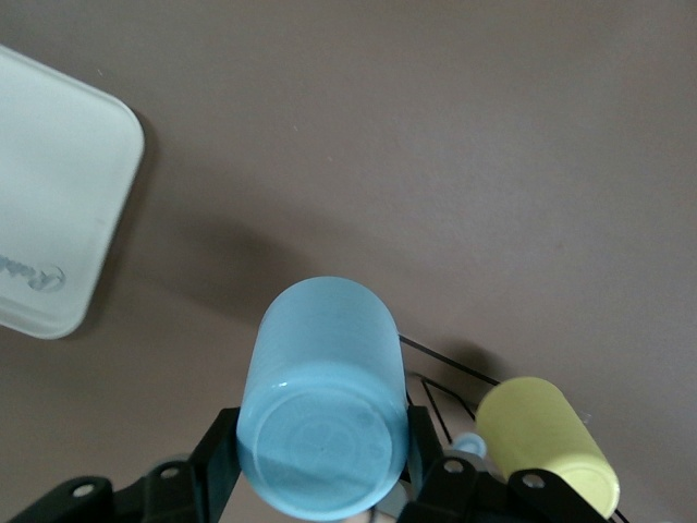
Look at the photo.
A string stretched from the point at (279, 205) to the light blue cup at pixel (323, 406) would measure 27.0 cm.
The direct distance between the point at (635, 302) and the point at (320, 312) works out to 37.4 cm.
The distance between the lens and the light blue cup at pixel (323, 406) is 12.6 cm.
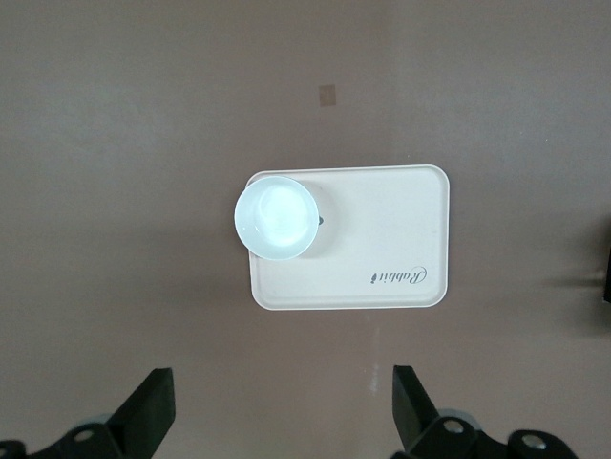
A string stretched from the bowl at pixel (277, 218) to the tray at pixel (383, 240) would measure 16.6 cm.
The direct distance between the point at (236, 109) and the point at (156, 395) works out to 48.8 cm.
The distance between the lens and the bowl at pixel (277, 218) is 55.9 cm.
